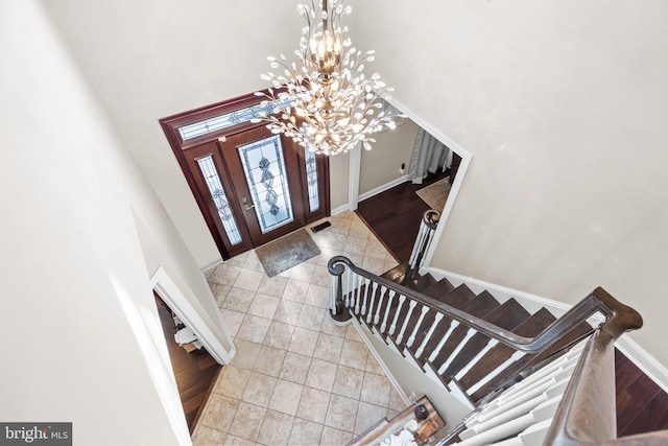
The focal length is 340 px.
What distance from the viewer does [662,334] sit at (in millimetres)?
2273

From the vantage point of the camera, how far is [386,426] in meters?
3.26

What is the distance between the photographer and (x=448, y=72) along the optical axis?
2.91 m

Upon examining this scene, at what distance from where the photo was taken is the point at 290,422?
3484 millimetres

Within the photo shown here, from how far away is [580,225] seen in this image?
2443 mm

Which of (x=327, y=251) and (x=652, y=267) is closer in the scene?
(x=652, y=267)

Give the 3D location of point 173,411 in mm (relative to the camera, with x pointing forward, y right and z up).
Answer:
(1892, -893, -1048)

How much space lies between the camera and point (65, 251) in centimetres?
112

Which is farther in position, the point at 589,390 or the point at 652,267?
the point at 652,267

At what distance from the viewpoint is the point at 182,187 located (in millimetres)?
3811

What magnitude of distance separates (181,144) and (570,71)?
335 cm

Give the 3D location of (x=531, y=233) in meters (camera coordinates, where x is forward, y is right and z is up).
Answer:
(2.87, 1.67, -0.09)

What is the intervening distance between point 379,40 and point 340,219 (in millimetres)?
2663

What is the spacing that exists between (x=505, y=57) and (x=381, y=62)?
1490mm

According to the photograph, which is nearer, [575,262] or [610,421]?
[610,421]

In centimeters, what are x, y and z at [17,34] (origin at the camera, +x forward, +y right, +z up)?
(138, -129, 77)

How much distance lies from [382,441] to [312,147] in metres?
2.77

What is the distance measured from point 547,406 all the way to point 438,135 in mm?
2675

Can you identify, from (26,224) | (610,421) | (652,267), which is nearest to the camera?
(610,421)

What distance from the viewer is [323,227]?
208 inches

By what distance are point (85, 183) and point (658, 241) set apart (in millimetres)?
3181

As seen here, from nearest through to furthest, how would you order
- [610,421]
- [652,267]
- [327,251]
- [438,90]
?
[610,421] < [652,267] < [438,90] < [327,251]

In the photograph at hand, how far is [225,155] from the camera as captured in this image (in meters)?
3.87
